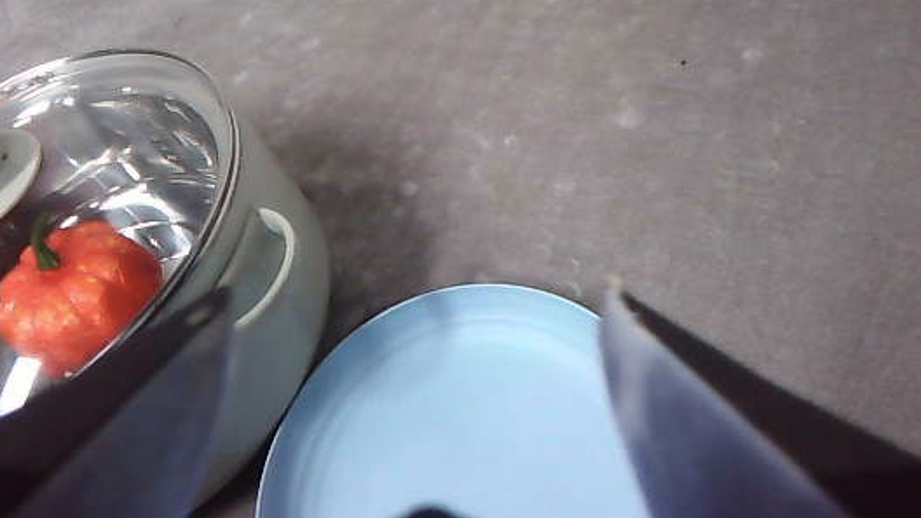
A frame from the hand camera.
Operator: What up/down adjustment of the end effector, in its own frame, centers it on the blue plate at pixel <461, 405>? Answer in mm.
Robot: The up/down offset of the blue plate at pixel <461, 405> from the tool axis, in the tool frame, is 190 mm down.
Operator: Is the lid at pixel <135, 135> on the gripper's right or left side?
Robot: Horizontally, the lid at pixel <135, 135> is offset from the gripper to the left.
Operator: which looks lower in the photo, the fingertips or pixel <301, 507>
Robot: In the photo, pixel <301, 507> appears lower than the fingertips.
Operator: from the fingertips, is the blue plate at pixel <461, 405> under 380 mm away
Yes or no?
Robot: Yes.
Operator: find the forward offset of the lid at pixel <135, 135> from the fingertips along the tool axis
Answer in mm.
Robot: To be level with the lid at pixel <135, 135>, the gripper must still advance 329 mm.
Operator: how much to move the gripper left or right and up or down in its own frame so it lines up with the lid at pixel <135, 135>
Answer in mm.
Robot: The alignment correction needed for the lid at pixel <135, 135> in the gripper's own frame is 169 mm left and 87 mm down.
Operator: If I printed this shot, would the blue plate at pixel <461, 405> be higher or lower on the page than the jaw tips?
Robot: In the shot, the blue plate at pixel <461, 405> appears lower than the jaw tips.
